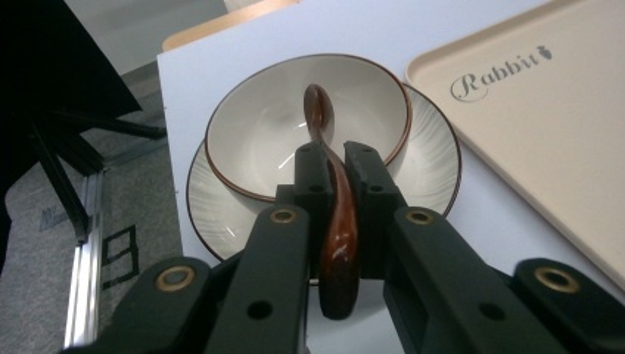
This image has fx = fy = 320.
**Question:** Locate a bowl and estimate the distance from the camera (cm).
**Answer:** column 258, row 129, 22.1 cm

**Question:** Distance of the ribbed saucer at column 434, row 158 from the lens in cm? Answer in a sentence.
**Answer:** Measured from the camera, the ribbed saucer at column 434, row 158 is 21.0 cm away.

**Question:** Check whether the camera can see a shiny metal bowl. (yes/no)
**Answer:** No

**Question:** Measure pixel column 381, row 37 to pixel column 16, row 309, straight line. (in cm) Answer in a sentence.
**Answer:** Between pixel column 381, row 37 and pixel column 16, row 309, the distance is 127.0 cm.

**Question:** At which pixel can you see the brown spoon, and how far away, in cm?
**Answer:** column 344, row 198, 9.2 cm

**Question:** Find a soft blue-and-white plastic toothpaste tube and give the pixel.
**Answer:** I can't answer that: there isn't a soft blue-and-white plastic toothpaste tube in the photo.

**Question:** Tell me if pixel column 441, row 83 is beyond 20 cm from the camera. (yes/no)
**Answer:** Yes

